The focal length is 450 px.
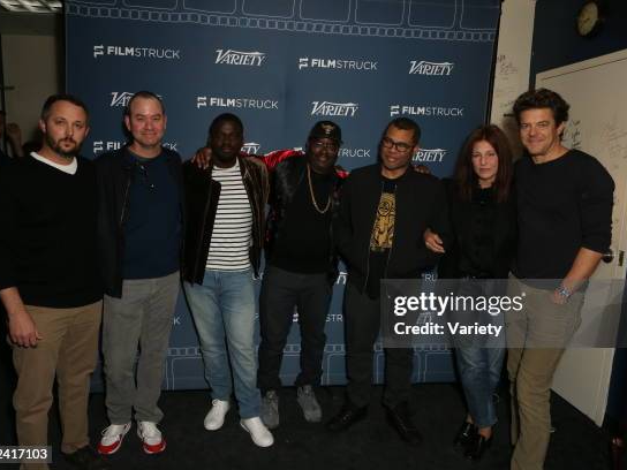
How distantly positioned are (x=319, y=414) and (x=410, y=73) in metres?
2.37

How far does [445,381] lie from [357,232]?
165 centimetres

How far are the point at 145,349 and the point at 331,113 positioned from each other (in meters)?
1.89

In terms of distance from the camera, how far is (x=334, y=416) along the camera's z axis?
9.60 ft

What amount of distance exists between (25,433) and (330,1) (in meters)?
2.96

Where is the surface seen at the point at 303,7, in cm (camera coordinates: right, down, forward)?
(-6, -147, 294)

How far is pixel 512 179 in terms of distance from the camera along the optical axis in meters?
2.29

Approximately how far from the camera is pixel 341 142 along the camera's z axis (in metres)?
2.90

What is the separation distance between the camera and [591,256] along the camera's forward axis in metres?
2.02

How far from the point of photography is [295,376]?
3.36 meters

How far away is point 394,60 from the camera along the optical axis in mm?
3090

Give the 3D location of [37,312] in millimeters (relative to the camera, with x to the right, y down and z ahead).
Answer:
(-1232, 347, 2037)

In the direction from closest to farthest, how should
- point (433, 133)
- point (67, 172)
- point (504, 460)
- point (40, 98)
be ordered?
point (67, 172) → point (504, 460) → point (433, 133) → point (40, 98)

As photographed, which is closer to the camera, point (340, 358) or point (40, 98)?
point (340, 358)

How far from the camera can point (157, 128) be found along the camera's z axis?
2315 mm

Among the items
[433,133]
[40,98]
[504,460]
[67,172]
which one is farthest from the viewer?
[40,98]

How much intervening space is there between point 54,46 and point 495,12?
6.10 meters

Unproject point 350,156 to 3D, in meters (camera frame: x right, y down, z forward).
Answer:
(0.26, -0.55, 3.14)

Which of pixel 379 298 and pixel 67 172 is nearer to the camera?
pixel 67 172

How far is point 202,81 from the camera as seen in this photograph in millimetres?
2920

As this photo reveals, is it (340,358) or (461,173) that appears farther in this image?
(340,358)

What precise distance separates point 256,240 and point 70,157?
3.40ft

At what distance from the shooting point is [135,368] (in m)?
3.08
